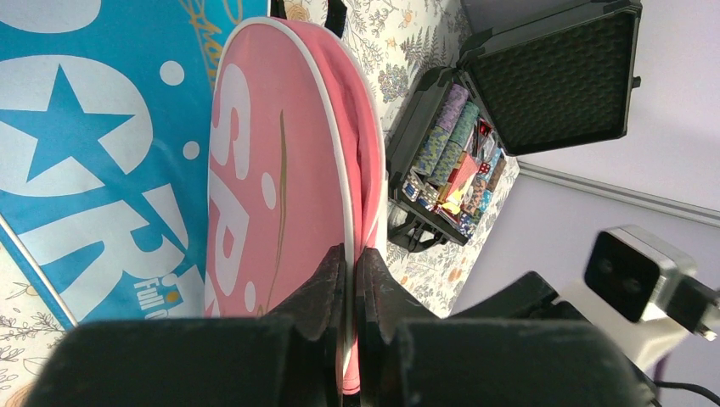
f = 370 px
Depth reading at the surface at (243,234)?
Maybe 8.6 inches.
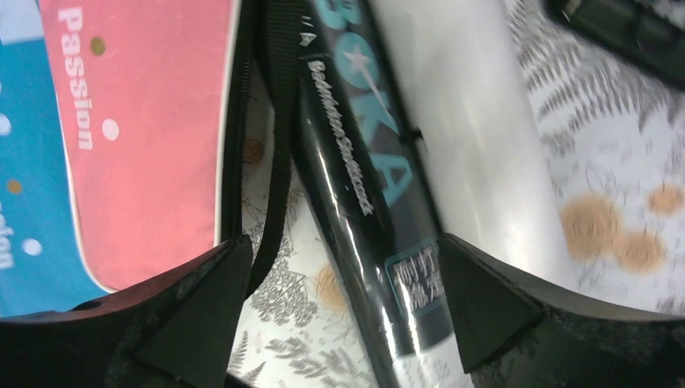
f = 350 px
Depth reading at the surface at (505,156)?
Maybe 7.1 inches.
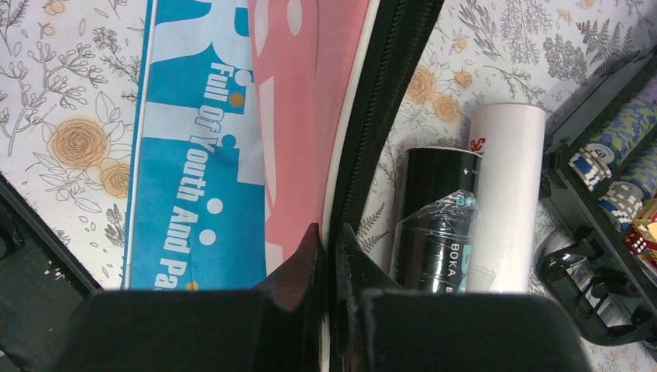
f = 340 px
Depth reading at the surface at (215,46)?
Maybe 10.5 inches.
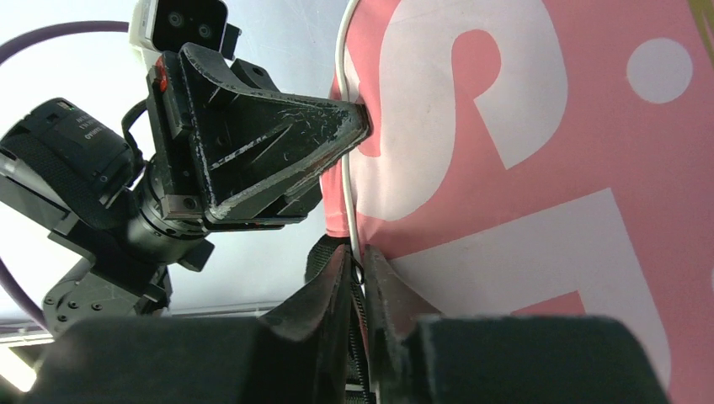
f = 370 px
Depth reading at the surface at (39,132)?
Maybe 8.1 inches.
